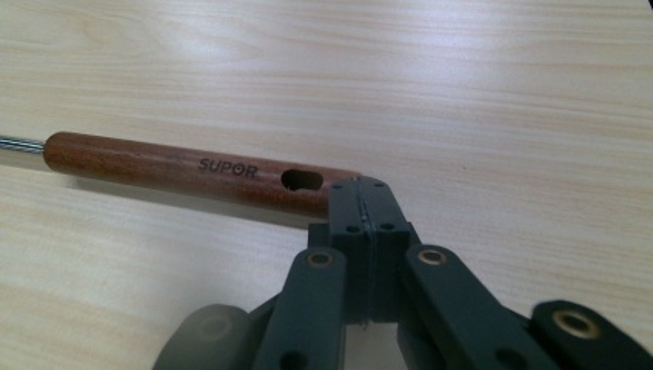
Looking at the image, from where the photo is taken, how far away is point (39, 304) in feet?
0.376

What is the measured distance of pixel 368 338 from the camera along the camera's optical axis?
9.4 cm

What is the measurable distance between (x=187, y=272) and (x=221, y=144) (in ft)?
0.182

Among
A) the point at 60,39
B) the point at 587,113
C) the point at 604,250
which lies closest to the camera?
the point at 604,250

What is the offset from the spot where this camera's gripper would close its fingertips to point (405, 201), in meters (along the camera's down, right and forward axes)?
(0.000, 0.021, 0.012)

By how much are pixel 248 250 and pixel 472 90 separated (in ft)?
0.387

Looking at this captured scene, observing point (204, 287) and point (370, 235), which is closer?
point (370, 235)

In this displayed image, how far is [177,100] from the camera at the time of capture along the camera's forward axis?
0.524 ft

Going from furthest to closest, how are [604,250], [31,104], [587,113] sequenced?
[31,104] > [587,113] > [604,250]

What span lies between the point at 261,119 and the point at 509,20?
0.137 meters

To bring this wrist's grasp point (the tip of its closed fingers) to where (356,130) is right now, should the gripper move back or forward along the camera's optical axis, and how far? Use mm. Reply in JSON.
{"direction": "forward", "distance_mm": 31}

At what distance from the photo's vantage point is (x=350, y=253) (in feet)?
0.249

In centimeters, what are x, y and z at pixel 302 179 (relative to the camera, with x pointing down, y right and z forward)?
(-0.2, -0.8, 10.8)

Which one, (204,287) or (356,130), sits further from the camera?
(356,130)

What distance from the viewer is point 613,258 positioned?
0.109m

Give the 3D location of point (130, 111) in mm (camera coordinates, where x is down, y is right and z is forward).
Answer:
(-35, -93, 158)

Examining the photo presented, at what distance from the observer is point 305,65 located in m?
0.165

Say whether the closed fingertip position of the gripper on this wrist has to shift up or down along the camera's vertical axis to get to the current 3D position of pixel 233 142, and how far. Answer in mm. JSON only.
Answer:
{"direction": "up", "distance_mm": 25}

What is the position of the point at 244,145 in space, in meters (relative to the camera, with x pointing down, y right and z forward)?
(-0.017, -0.035, 0.143)

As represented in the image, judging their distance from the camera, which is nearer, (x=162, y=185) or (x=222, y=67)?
(x=162, y=185)

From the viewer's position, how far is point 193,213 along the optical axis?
0.128 metres

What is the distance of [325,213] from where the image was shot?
9.6 centimetres

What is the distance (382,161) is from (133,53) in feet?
0.489

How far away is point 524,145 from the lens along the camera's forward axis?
0.437 feet

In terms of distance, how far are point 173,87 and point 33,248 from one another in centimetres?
9.0

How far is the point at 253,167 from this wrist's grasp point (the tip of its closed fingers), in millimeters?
36

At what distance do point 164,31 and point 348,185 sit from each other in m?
0.162
